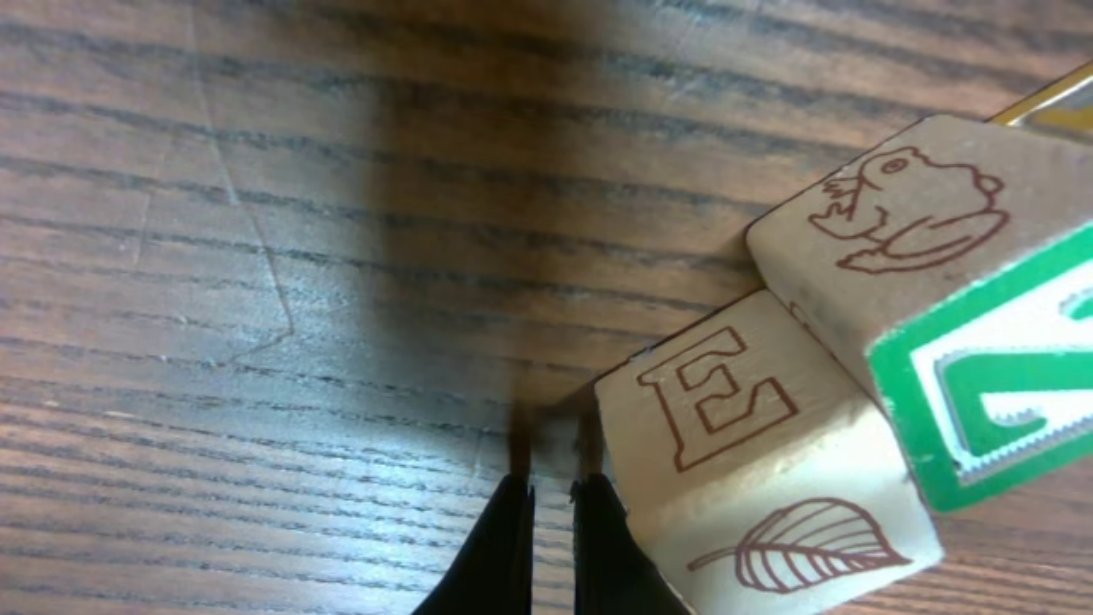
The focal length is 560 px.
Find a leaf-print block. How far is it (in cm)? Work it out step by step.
Position in the image: (779, 520)
Opposite edges: (628, 524), (880, 413)
Span in pixels = sqrt((880 - 628)^2 + (524 - 413)^2) = 275 px
Actual span ≈ 3.1 cm
Depth = focal length * actual span / span in pixels = 560 * 3.1 / 275 = 6.3 cm
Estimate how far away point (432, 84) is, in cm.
6.7
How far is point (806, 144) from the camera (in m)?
0.074
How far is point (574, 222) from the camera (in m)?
0.077
